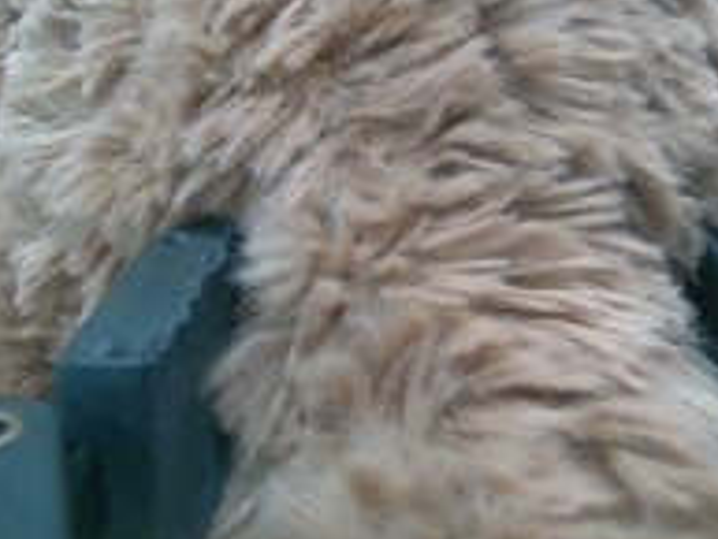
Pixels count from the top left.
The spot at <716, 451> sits 6.6 cm from the camera.
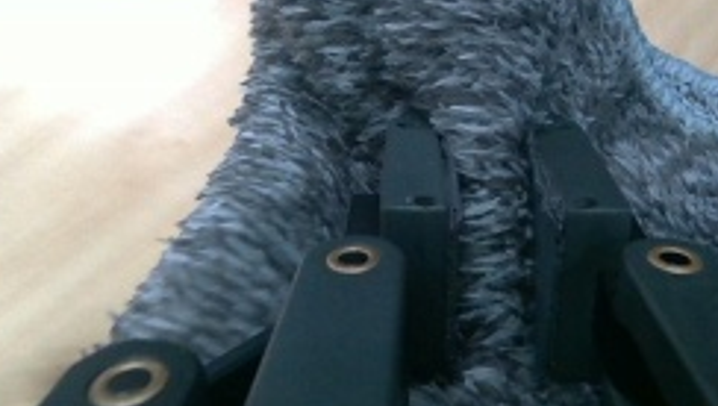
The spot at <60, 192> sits 29.6 cm from the camera.
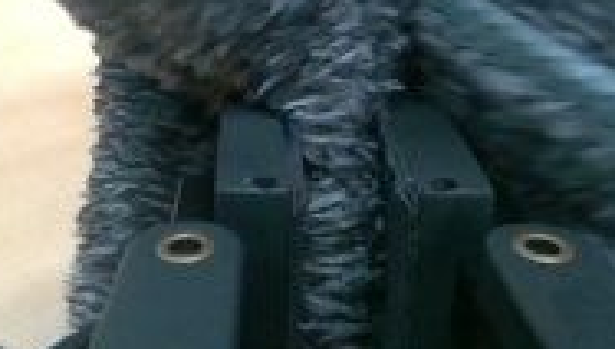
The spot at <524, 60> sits 9.8 cm from the camera.
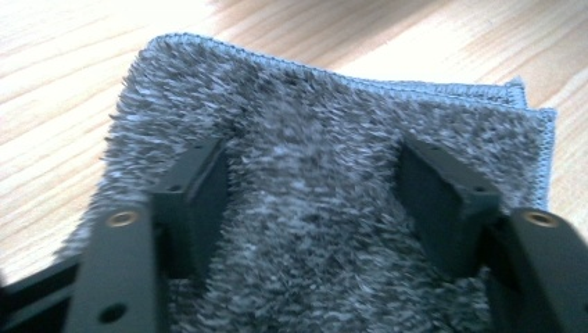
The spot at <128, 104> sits 10.1 cm from the camera.
